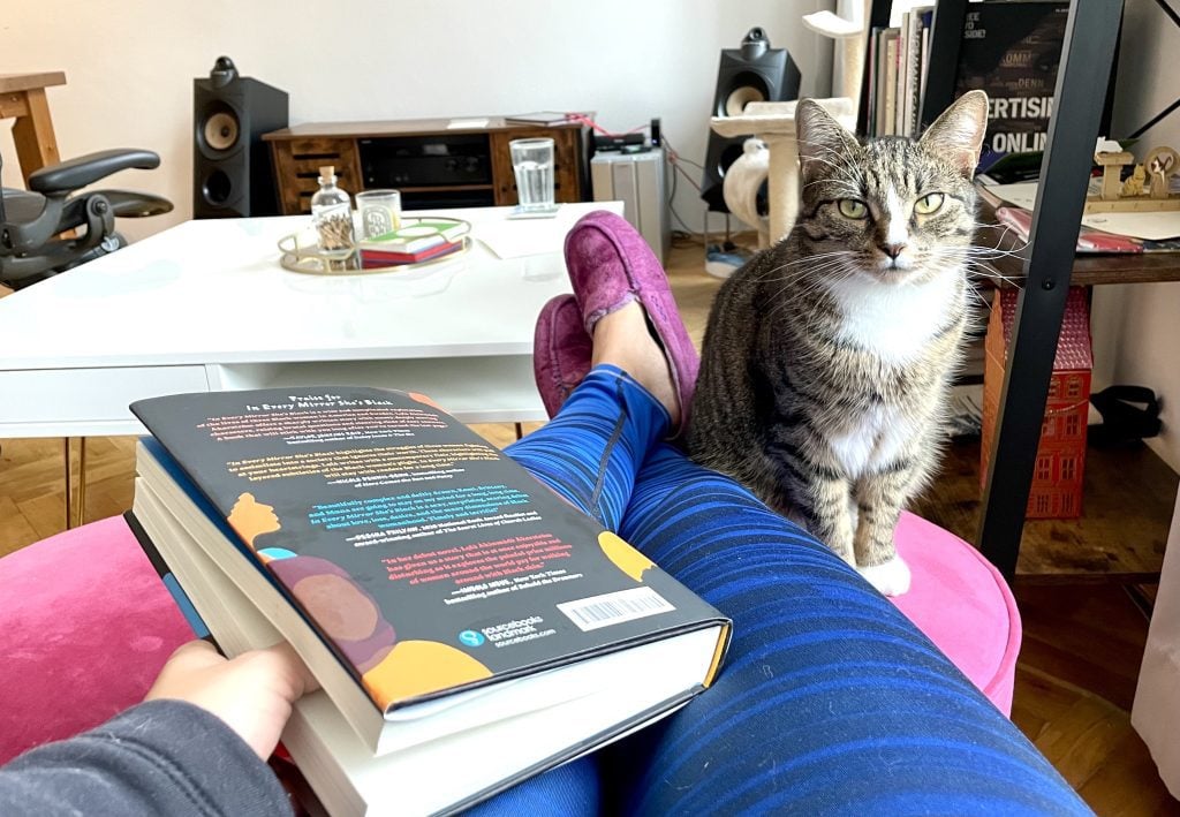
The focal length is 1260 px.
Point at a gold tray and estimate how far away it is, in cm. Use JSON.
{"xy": [345, 259], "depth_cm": 190.1}
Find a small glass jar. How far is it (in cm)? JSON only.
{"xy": [334, 221], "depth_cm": 193.1}
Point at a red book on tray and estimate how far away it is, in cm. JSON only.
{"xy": [406, 256], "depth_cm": 189.2}
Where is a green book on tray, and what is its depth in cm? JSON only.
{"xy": [416, 235], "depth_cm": 196.9}
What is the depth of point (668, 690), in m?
0.97
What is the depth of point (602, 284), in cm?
165.5
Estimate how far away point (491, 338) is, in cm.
155.4
